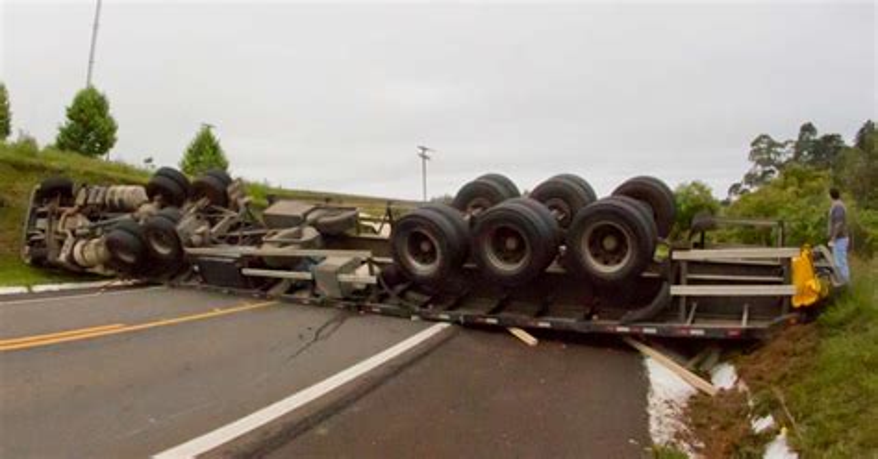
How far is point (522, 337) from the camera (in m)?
7.832
